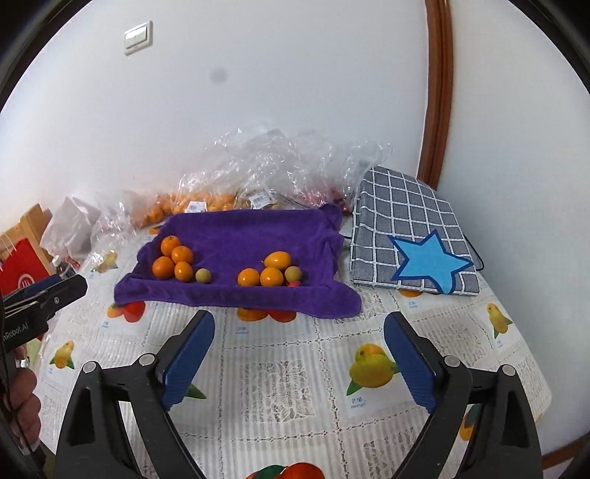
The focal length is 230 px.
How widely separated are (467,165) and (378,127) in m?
0.265

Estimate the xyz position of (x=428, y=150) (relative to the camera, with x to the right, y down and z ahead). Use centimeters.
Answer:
(37.8, -29.8, 54.2)

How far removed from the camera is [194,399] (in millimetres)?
199

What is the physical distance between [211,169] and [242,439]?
55.0cm

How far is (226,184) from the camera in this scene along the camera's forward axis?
51.7 centimetres

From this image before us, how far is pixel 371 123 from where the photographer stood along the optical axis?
1.716 feet

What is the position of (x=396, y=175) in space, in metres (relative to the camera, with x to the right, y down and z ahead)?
(0.233, -0.181, 0.488)

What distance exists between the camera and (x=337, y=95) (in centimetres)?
47.1

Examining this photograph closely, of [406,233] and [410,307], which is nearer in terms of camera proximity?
[410,307]

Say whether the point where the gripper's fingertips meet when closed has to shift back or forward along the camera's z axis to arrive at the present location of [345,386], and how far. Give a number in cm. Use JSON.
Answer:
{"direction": "forward", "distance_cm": 9.0}

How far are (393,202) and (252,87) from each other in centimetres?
43.0

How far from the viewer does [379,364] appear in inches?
9.39

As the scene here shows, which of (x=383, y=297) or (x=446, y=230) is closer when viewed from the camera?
(x=383, y=297)

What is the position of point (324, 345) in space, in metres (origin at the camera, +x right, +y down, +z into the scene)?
(0.031, 0.116, 0.264)

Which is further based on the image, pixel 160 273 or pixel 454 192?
pixel 454 192

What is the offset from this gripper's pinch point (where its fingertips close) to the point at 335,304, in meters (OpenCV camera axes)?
(0.046, 0.033, 0.158)

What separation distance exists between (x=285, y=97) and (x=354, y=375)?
580 millimetres

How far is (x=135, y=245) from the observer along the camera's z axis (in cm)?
42.4

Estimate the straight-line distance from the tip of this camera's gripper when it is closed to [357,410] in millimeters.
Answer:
162

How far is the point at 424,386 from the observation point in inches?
2.52

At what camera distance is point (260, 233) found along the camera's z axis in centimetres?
44.7

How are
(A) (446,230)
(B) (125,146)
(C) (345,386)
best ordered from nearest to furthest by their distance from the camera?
(C) (345,386) < (A) (446,230) < (B) (125,146)

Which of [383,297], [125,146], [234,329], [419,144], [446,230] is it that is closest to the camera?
[234,329]

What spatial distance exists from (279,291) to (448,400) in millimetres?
255

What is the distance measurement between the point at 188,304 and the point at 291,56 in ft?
1.892

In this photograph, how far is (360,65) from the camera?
41.8 cm

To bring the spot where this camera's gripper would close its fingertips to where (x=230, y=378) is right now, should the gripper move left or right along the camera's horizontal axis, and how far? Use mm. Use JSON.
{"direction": "left", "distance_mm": 82}
